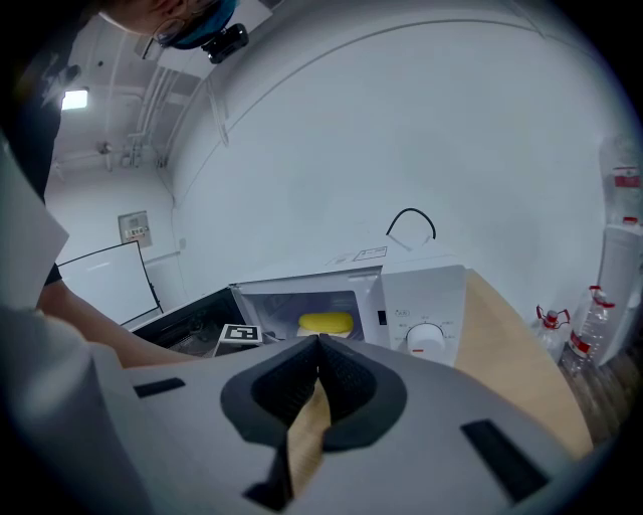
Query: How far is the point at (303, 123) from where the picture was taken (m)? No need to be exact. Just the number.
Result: 0.65
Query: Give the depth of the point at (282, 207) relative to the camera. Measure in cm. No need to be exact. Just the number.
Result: 83
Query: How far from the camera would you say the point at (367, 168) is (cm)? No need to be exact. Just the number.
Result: 59
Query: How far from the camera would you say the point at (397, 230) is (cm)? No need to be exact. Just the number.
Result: 61
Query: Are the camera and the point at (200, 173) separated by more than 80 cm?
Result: Yes
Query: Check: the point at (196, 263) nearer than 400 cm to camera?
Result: Yes
